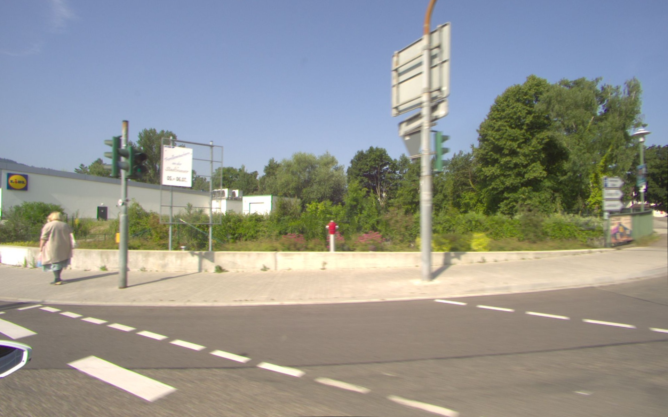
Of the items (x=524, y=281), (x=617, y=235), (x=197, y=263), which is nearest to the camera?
(x=524, y=281)

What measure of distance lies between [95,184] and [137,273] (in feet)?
170

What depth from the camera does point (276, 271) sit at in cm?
870

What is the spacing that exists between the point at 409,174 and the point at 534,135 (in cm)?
1710

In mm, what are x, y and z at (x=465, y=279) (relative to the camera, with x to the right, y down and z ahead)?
(2775, 1310, 7229)

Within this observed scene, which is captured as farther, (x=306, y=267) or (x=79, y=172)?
(x=79, y=172)

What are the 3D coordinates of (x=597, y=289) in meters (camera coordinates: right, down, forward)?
(4.99, 1.36, 6.48)

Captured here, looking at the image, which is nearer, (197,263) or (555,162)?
(197,263)

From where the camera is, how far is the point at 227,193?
222ft

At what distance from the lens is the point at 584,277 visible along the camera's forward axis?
703 centimetres

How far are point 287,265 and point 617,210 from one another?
1115 centimetres

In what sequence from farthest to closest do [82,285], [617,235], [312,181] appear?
[312,181], [617,235], [82,285]

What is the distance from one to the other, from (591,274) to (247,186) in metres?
76.6

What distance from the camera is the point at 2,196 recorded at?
42340mm

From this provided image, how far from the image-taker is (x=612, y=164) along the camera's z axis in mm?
34211

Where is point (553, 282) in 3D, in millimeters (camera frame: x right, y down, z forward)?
(4272, 1277, 6677)

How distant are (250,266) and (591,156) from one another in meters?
38.1

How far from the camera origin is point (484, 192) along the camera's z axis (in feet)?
145

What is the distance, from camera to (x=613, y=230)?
10.6m

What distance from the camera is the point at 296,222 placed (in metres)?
24.7

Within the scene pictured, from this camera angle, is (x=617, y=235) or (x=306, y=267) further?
(x=617, y=235)

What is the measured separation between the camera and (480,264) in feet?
29.6

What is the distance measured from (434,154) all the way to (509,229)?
18.4 m
